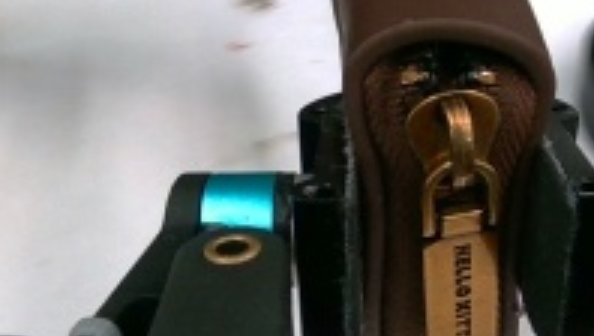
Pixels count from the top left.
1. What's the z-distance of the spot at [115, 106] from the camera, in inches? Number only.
13.6
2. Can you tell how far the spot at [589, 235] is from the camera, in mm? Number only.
80
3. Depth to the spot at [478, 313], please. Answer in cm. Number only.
9.7
